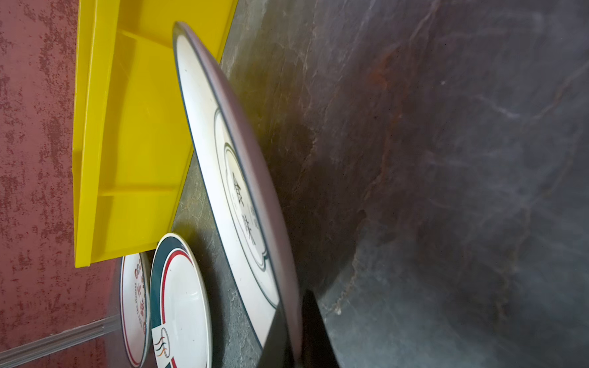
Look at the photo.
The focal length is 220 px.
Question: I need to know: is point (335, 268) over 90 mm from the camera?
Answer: yes

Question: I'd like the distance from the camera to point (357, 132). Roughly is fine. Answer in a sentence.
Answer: Its depth is about 121 mm.

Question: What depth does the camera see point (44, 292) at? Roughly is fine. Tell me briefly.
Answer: Looks like 594 mm.

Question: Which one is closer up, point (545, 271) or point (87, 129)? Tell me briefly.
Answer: point (545, 271)

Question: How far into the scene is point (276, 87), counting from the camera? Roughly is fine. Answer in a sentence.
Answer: I'd say 167 mm.

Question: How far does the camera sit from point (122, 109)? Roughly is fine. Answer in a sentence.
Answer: I'd say 191 mm.

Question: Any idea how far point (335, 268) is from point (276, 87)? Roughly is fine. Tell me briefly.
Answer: Approximately 126 mm.

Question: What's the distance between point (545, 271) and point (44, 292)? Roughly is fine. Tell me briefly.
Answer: About 947 mm apart.

